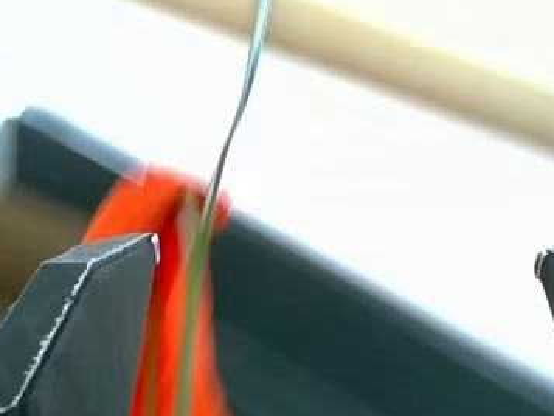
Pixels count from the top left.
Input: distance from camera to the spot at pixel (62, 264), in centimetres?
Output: About 8.1 cm from the camera.
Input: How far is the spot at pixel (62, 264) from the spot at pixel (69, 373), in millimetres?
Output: It's about 18 mm.
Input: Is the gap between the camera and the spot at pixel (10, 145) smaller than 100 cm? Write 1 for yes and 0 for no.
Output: 1
